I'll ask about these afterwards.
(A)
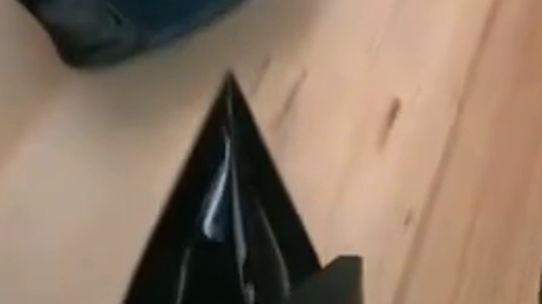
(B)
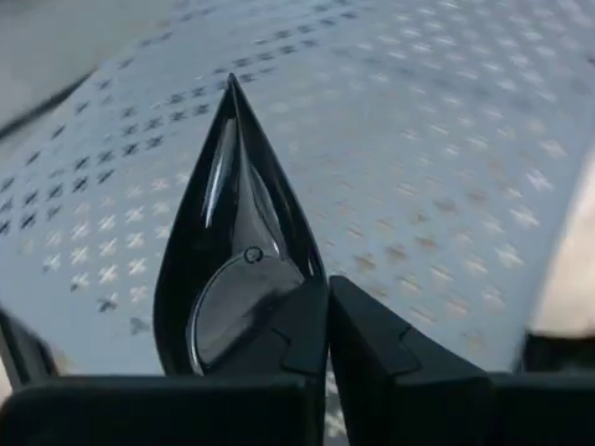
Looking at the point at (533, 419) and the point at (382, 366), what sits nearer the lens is the point at (533, 419).
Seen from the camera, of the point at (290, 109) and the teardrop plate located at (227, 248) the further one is the point at (290, 109).
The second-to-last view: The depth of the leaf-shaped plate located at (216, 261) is 15 centimeters.
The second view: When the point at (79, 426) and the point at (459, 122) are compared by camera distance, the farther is the point at (459, 122).
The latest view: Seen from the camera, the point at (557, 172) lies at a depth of 15 centimeters.
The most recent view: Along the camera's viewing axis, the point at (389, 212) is 15 centimeters out.
